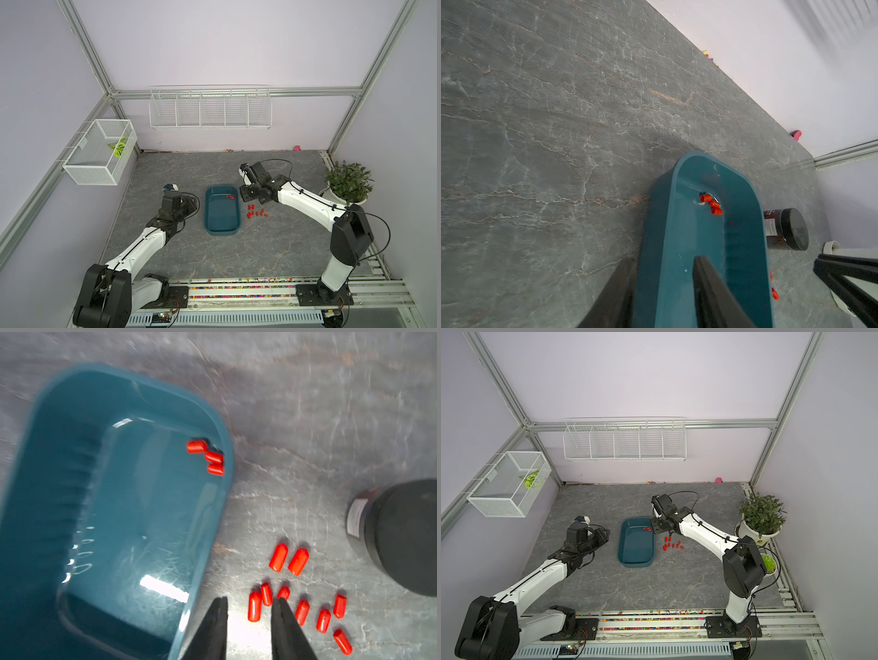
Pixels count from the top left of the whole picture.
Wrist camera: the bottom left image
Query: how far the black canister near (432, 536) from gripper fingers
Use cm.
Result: 12.2 cm
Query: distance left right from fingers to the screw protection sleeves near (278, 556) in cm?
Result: right by 2.7 cm
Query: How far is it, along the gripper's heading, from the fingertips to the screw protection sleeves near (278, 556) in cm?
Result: 8.2 cm
